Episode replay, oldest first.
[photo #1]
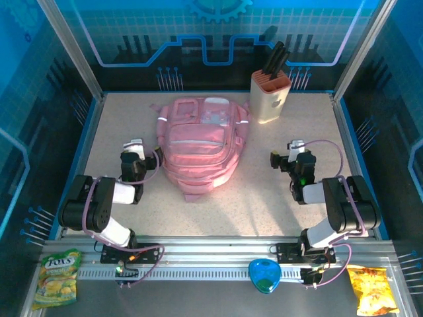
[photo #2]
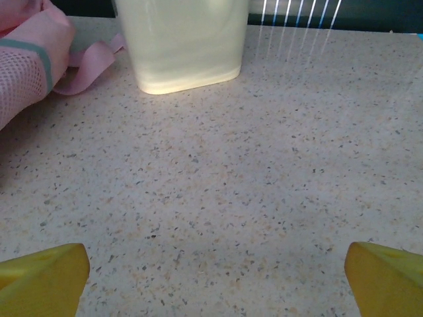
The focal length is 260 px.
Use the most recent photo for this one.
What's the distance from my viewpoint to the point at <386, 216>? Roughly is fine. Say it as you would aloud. Eighteen centimetres.
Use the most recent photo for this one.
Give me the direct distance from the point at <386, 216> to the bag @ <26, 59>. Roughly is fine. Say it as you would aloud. Twenty-nine centimetres.
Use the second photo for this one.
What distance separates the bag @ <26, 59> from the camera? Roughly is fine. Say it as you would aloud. Nineteen centimetres.
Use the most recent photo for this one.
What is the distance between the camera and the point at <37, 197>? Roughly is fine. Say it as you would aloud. Eighteen centimetres.
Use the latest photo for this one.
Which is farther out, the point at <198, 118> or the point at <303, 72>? The point at <303, 72>.
